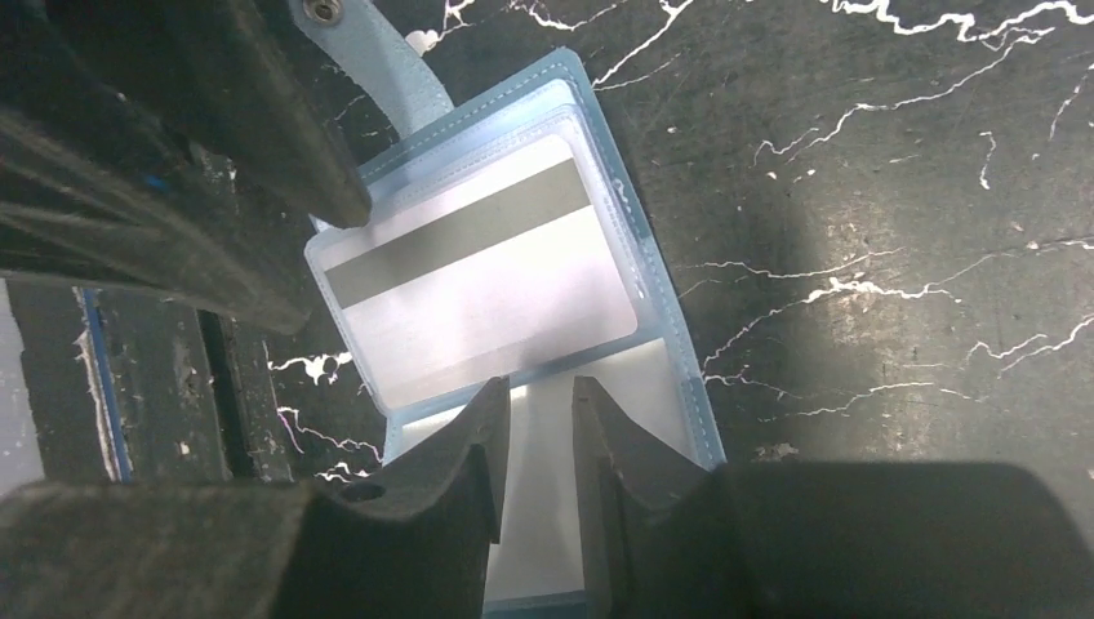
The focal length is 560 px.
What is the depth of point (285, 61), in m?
0.116
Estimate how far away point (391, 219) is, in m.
0.167
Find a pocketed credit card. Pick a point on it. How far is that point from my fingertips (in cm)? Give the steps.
Where the fingertips would meet: at (540, 387), depth ≈ 14.9 cm
Pocketed credit card: at (476, 289), depth ≈ 16.0 cm
Forward = object depth - fingertip depth = 16.0 - 14.9 = 1.1 cm
Right of the fingertips ≈ -1.8 cm
Down from the fingertips ≈ -2.6 cm
Distance = √(forward² + right² + down²) = √(1.1² + (-1.8)² + (-2.6)²) = 3.3 cm
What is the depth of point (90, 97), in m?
0.083
